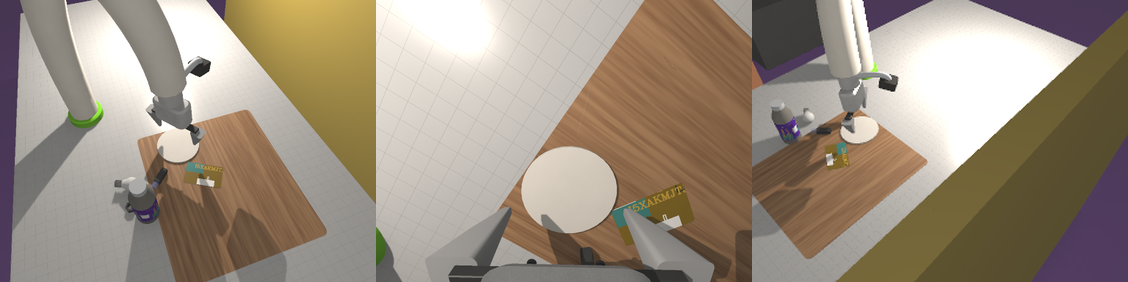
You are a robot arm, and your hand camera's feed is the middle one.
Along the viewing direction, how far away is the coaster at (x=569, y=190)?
173 millimeters
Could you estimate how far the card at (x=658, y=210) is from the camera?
183 millimeters
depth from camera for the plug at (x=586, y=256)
182 millimeters
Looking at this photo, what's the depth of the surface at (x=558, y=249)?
195 millimeters
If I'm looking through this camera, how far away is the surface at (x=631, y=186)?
177 millimeters
